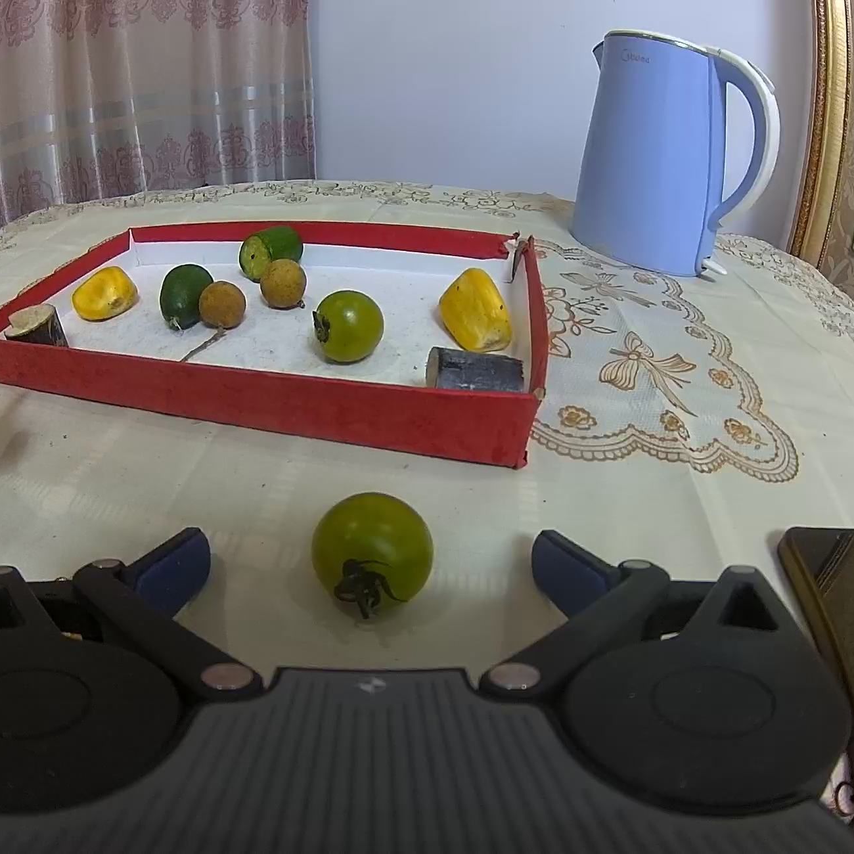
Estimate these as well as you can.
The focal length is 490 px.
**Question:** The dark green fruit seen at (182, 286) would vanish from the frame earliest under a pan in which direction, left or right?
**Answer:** Right.

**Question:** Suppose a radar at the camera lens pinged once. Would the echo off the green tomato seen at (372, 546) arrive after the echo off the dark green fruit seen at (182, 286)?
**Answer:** No.

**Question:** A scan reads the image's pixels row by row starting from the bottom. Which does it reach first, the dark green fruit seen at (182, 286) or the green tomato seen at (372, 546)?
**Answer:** The green tomato.

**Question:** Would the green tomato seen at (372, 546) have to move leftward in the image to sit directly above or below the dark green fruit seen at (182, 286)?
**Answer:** Yes.

